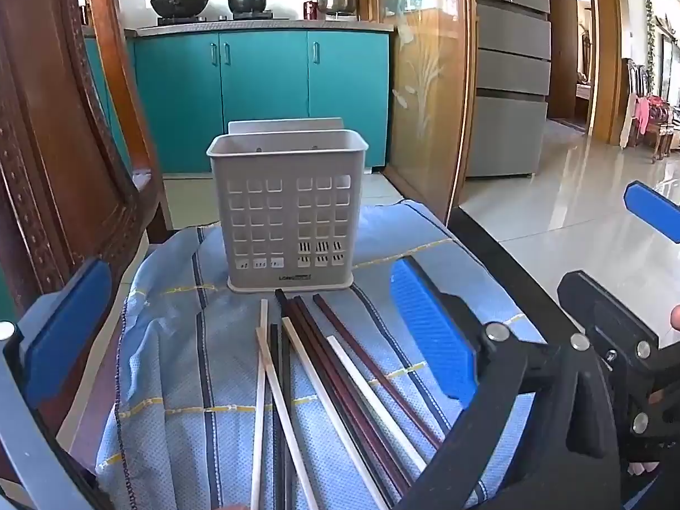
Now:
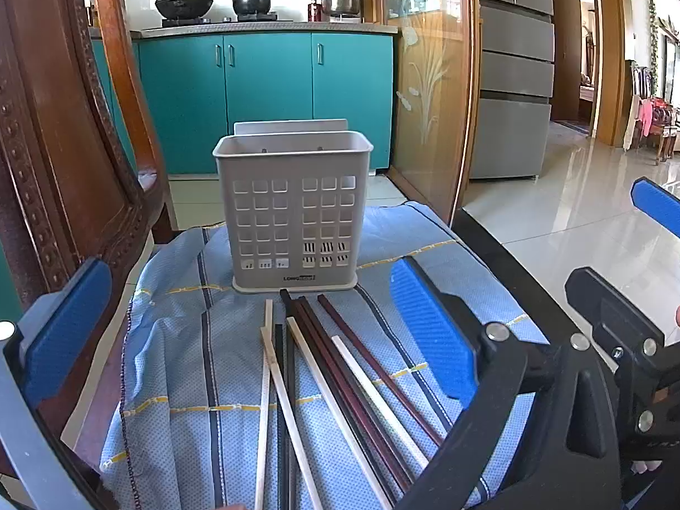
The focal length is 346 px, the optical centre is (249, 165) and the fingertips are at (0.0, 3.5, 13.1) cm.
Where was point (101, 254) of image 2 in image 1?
[99, 254]
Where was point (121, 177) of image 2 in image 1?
[115, 177]
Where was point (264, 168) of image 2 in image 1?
[258, 168]
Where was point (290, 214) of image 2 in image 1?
[285, 214]
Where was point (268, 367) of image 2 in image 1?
[263, 367]
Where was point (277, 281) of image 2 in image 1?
[272, 281]
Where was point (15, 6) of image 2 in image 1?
[8, 6]
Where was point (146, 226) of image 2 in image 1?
[140, 227]
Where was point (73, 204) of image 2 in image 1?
[67, 205]
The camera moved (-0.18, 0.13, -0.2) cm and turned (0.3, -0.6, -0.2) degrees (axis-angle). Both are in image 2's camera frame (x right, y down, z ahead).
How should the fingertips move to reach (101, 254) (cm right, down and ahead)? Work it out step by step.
Match in image 1: (99, 254)
Lens distortion: too large to triangulate
Depth by eye: about 26.7 cm
Right of the camera: about -12.6 cm
Down from the camera: about 7.5 cm
From the fingertips = (right, down, depth) - fingertips = (-12.6, 7.5, 26.7) - (0.0, 3.5, 13.1) = (-12.6, 4.0, 13.6) cm
Between the fingers? no
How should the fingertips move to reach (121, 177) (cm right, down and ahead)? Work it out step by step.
Match in image 1: (115, 177)
Lens distortion: small
With the camera's turn undone = (115, 177) rotated by (-0.3, 0.6, 0.2) degrees = (119, 178)
Shift in x = 119 - 121 = -2 px, too small to triangulate
Depth by eye: about 34.1 cm
Right of the camera: about -13.2 cm
Down from the camera: about 1.2 cm
From the fingertips = (right, down, depth) - fingertips = (-13.2, 1.2, 34.1) - (0.0, 3.5, 13.1) = (-13.2, -2.3, 21.0) cm
Between the fingers? no
